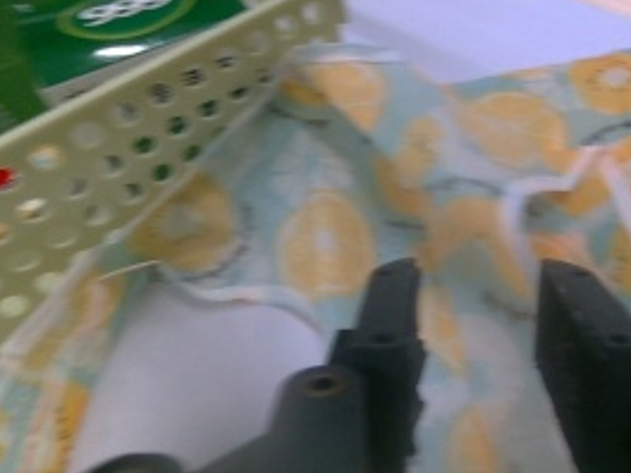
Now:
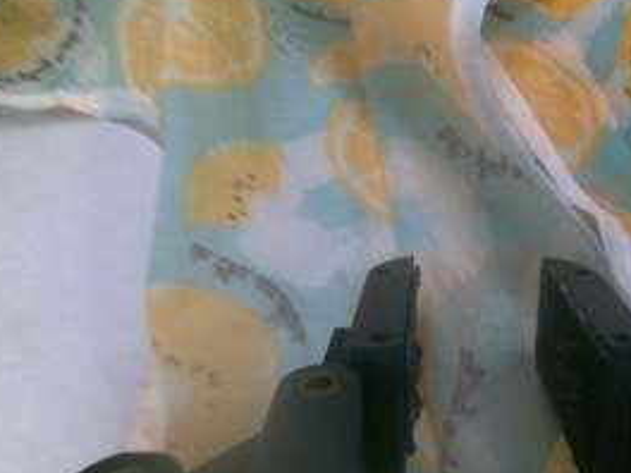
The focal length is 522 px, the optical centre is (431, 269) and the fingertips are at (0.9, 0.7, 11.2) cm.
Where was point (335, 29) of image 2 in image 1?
[416, 233]
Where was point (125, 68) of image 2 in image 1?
[283, 272]
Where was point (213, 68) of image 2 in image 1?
[347, 279]
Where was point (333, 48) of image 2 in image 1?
[413, 247]
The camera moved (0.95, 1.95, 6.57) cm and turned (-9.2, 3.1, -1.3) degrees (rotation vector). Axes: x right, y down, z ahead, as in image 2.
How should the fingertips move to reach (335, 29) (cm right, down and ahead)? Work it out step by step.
Same point in image 1: (416, 233)
Lens distortion: small
Corrected for the turn = (416, 233) rotated by (9.2, -3.1, 1.3) degrees = (389, 146)
Shift in y = 146 - 29 = 117 px
Pixels from centre = 146 - 269 = -123 px
Depth = (focal length * move down - pixels from centre * move ahead) / shift = (522 * 1.95 - (-123) * 6.57) / 117 = (1017.9 - (-808.11)) / 117 = 1826.01 / 117 = 15.6 cm
Right of the camera = (x - centre x) * depth / focal length = (335 - 431) * 15.6 / 522 = -2.9 cm
Down from the camera = (y - centre y) * depth / focal length = (29 - 269) * 15.6 / 522 = -7.2 cm
From the fingertips = (right, down, depth) - fingertips = (-2.9, -7.2, 15.6) - (0.9, 0.7, 11.2) = (-3.8, -7.9, 4.4) cm
If I closed now, would that point be between the fingertips? no
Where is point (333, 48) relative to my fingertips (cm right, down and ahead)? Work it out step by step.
Same point in image 1: (413, 247)
Lens distortion: small
Corrected for the turn = (413, 247) rotated by (9.2, -3.1, 1.3) degrees = (385, 161)
Shift in y = 161 - 48 = 113 px
Pixels from centre = 161 - 269 = -108 px
Depth = (focal length * move down - pixels from centre * move ahead) / shift = (522 * 1.95 - (-108) * 6.57) / 113 = (1017.9 - (-709.56)) / 113 = 1727.46 / 113 = 15.3 cm
Right of the camera = (x - centre x) * depth / focal length = (333 - 431) * 15.3 / 522 = -2.9 cm
Down from the camera = (y - centre y) * depth / focal length = (48 - 269) * 15.3 / 522 = -6.5 cm
From the fingertips = (right, down, depth) - fingertips = (-2.9, -6.5, 15.3) - (0.9, 0.7, 11.2) = (-3.8, -7.2, 4.1) cm
If I closed now, would that point be between the fingertips? no
